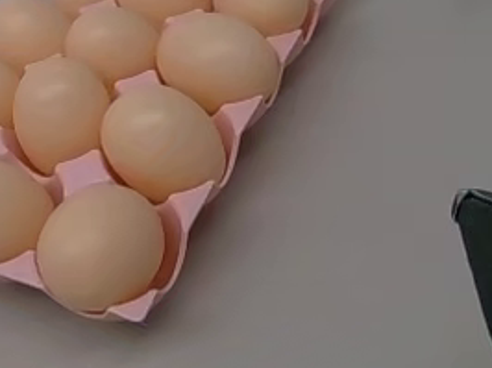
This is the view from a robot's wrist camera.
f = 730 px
Input: would the egg seen at (100, 246) be more than 0.7 inches across
Answer yes or no.
Output: Yes
Input: How far does the camera sit from the egg seen at (100, 246)?
Output: 8.8 inches
